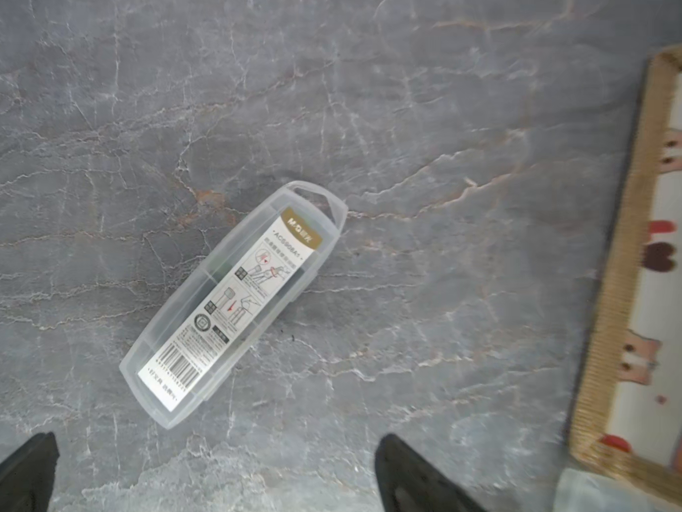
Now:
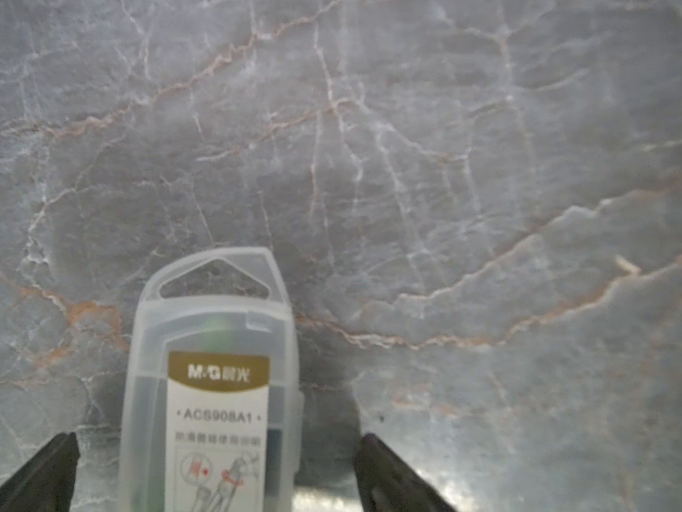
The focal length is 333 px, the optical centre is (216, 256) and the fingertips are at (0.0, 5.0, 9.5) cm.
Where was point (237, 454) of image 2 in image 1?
[282, 264]
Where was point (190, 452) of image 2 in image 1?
[265, 249]
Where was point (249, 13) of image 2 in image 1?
[292, 65]
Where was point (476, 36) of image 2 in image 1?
[394, 80]
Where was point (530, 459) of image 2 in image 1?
[434, 277]
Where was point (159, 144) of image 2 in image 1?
[248, 118]
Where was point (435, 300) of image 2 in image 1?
[381, 195]
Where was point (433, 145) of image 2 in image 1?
[377, 124]
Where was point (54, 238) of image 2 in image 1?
[192, 159]
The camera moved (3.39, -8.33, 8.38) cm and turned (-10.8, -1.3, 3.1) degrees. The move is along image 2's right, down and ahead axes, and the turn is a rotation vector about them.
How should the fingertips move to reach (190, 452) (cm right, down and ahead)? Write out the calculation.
Same point in image 1: (265, 249)
Lens distortion: small
Without the rotation = (265, 249) rotated by (10.8, 1.3, -3.1) degrees = (272, 182)
Disparity in y = 182 − 452 = -270 px
Pixels from centre = 182 − 256 = -74 px
Depth = (focal length × move down − pixels from centre × move ahead) ÷ disparity = (333 × (-8.33) − (-74) × 8.38) ÷ (-270) = (-2773.89 − (-620.12)) ÷ (-270) = -2153.77 ÷ (-270) = 8.0 cm
Right of the camera ≈ -0.6 cm
Down from the camera ≈ 4.4 cm
From the fingertips = (right, down, depth) − fingertips = (-0.6, 4.4, 8.0) − (0.0, 5.0, 9.5) = (-0.6, -0.6, -1.5) cm
If I closed now, would that point be between the fingertips? maybe
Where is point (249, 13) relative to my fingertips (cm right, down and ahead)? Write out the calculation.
Same point in image 1: (292, 65)
Lens distortion: small, but non-square pixels can throw off triangulation
Depth ≈ 9.0 cm
Right of the camera ≈ 0.9 cm
Down from the camera ≈ -6.2 cm
From the fingertips = (right, down, depth) − fingertips = (0.9, -6.2, 9.0) − (0.0, 5.0, 9.5) = (0.9, -11.2, -0.5) cm
If I closed now, would that point be between the fingertips? no
